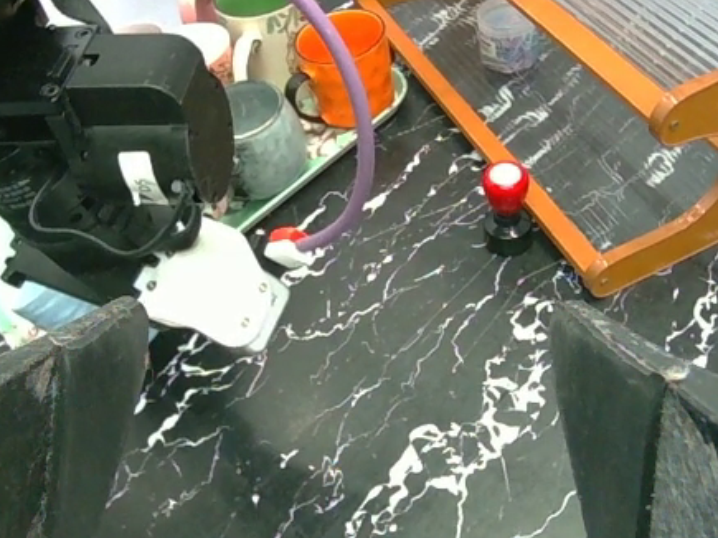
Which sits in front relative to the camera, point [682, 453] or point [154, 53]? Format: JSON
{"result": "point [682, 453]"}
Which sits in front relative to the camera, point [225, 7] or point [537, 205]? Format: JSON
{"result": "point [537, 205]"}
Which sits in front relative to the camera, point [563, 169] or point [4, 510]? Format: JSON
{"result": "point [4, 510]"}
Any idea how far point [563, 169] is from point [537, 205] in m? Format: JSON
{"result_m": 0.080}
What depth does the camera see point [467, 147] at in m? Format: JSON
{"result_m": 0.669}
